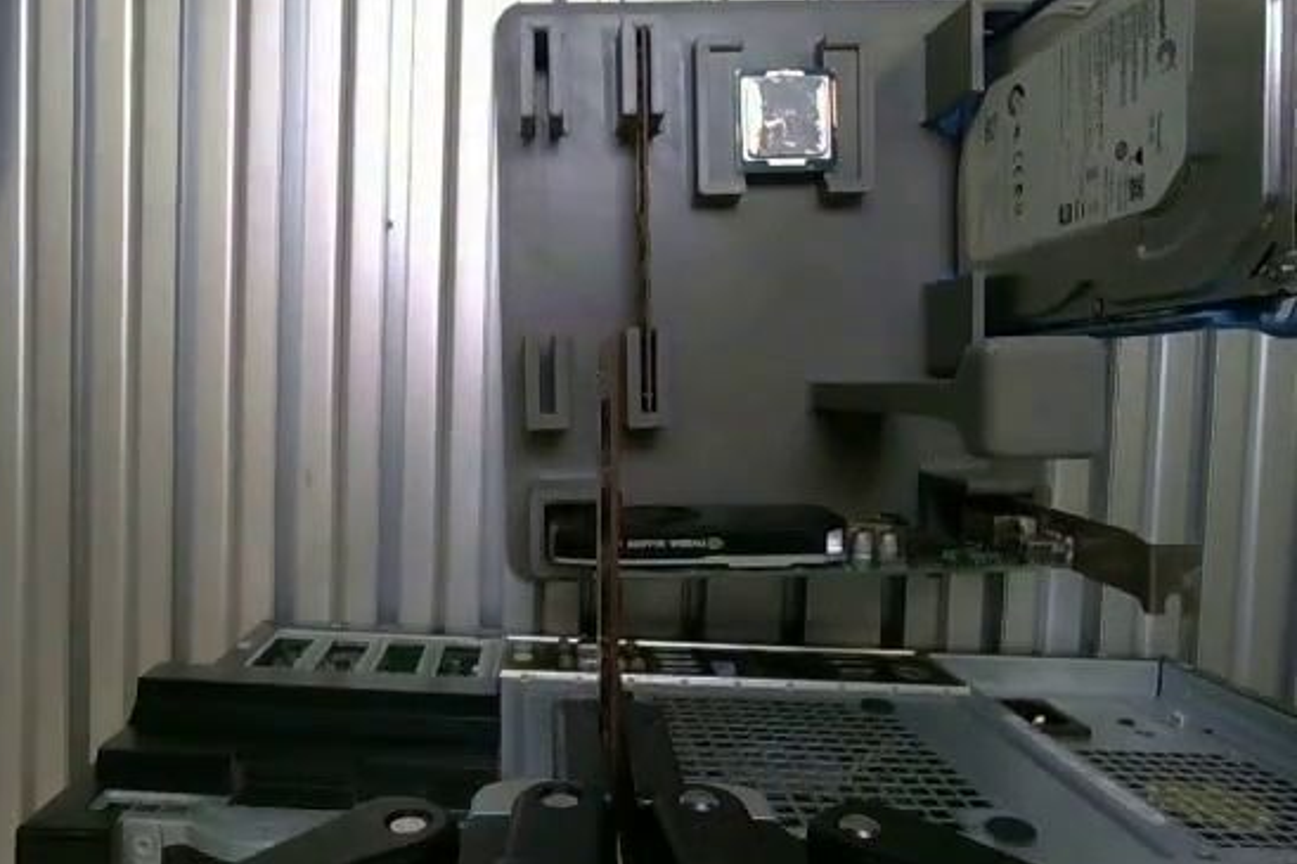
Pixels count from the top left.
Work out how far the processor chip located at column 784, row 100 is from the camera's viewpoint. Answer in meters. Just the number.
0.334
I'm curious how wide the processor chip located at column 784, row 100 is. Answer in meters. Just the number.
0.034
